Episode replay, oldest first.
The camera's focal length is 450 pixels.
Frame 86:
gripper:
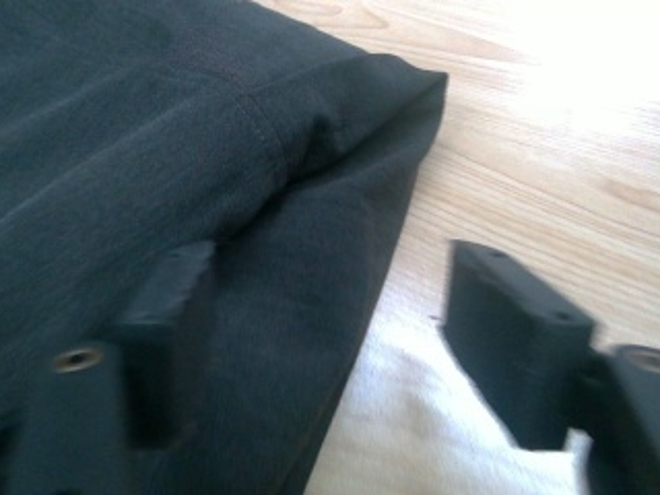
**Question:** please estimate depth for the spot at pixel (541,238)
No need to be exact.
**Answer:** 6 inches

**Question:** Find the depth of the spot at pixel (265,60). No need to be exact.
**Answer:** 7 inches

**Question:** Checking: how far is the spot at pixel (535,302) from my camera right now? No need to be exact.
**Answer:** 3 inches

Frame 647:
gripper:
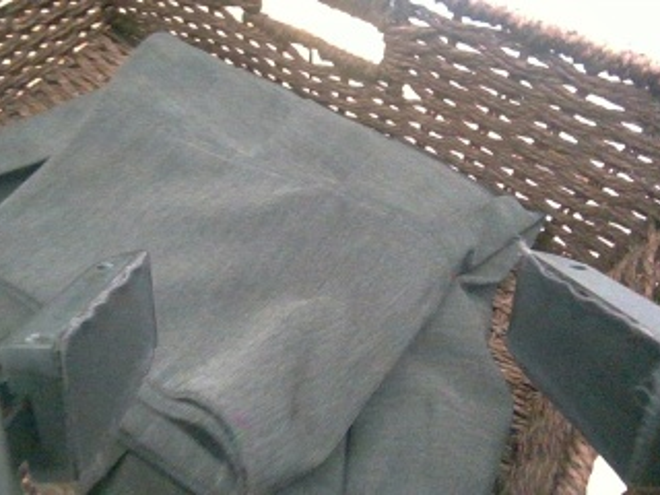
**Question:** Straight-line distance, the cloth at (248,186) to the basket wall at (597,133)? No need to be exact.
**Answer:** 6 inches

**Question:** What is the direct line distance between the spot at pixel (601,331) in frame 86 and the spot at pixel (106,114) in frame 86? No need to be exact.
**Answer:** 8 inches

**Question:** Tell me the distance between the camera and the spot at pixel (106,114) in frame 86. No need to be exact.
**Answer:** 7 inches

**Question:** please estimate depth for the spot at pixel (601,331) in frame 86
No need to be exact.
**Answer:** 6 inches

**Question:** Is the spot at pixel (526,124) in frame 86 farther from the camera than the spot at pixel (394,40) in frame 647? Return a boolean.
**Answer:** False

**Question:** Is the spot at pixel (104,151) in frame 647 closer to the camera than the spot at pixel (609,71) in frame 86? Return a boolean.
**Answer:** False

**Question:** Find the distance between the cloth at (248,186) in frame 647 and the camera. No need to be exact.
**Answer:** 9 inches

